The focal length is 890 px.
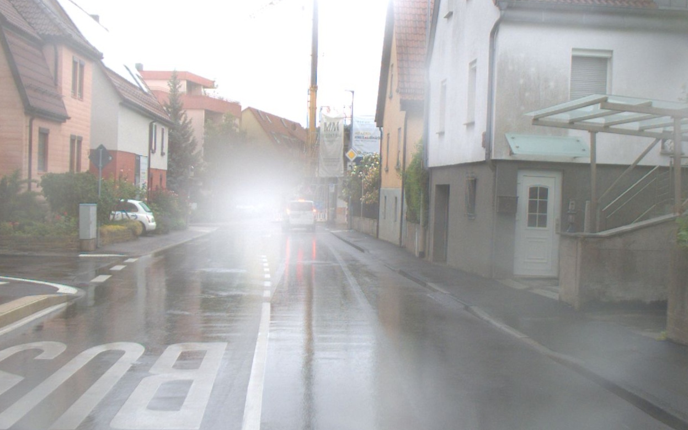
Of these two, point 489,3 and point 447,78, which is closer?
point 489,3

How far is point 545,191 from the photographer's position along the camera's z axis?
59.4 ft

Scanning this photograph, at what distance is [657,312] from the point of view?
41.3 feet

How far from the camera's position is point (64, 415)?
20.8 feet

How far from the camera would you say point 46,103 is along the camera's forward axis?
29778 millimetres

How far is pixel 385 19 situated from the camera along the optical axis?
36.9m

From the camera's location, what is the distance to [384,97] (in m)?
39.2

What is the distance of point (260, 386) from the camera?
7567mm

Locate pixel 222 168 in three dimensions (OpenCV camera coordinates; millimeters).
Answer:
(-10147, -3690, 74718)

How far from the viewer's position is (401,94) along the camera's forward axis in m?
31.7

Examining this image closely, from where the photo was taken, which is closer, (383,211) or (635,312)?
(635,312)

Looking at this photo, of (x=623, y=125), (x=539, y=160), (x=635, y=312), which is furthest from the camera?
(x=539, y=160)

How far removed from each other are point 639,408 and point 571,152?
433 inches

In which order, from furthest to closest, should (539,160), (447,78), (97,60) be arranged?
(97,60), (447,78), (539,160)

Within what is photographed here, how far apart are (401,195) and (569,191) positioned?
1500 cm

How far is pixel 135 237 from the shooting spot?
1395 inches

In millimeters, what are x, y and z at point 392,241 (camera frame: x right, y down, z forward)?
(1860, 971, 34044)

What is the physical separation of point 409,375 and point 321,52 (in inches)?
2832

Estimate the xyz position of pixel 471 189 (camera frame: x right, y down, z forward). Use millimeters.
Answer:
(2921, -563, 20388)

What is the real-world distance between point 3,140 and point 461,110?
48.8 feet

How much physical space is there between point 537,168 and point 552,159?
352 millimetres

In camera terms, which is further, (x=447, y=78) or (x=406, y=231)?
(x=406, y=231)

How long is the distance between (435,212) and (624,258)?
41.8 ft
